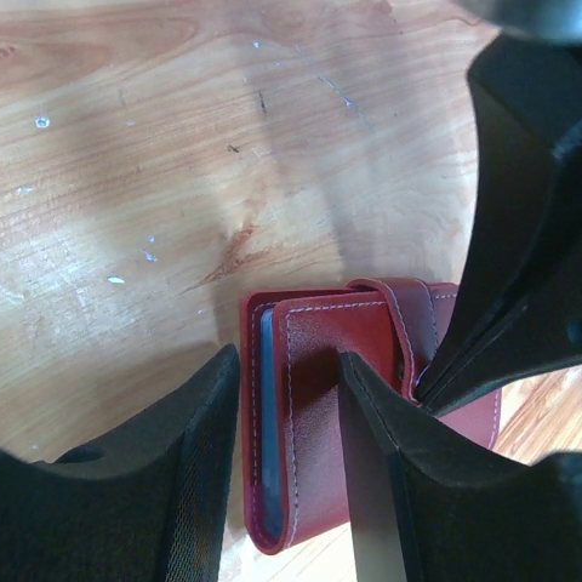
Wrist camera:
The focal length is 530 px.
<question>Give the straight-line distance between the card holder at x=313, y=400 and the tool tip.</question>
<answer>Approx. 13 millimeters.</answer>
